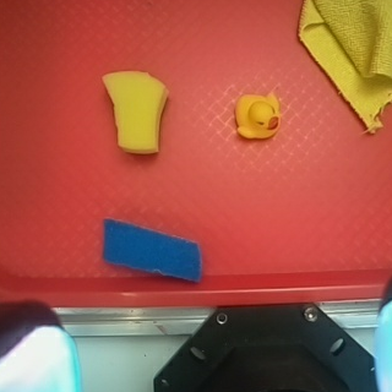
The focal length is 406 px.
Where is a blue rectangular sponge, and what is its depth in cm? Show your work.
Location: (150, 249)
Endpoints: (102, 240), (202, 262)
Apparent size = sqrt((202 - 102)**2 + (262 - 240)**2) = 102 px
Physical size ~ 6.7 cm
Depth = focal length * physical size / apparent size = 406 * 6.7 / 102 = 26.7 cm
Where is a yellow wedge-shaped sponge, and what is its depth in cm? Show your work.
Location: (137, 109)
Endpoints: (132, 71), (152, 153)
Apparent size = sqrt((152 - 132)**2 + (153 - 71)**2) = 84 px
Physical size ~ 5.8 cm
Depth = focal length * physical size / apparent size = 406 * 5.8 / 84 = 28.0 cm
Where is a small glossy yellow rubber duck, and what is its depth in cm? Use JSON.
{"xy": [259, 115], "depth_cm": 27.6}
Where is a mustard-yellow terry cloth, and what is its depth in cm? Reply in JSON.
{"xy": [380, 45], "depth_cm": 27.1}
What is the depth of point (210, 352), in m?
0.26
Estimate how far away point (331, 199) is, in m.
0.29
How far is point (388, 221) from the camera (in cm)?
29.2
